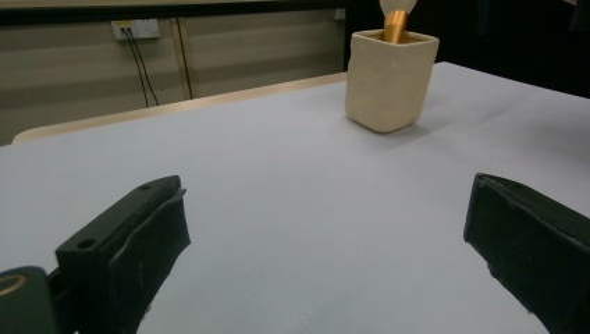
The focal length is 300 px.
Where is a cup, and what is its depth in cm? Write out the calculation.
Position in the image: (390, 67)
Edges: (385, 131), (394, 45)
Size in the image = √((394 − 385)² + (131 − 45)²) = 86 px
Actual size ≈ 10.0 cm
Depth = focal length × actual size ÷ size in the image = 300 × 10.0 ÷ 86 = 34.9 cm
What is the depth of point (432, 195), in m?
0.285
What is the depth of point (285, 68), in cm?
176.9
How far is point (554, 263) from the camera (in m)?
0.063
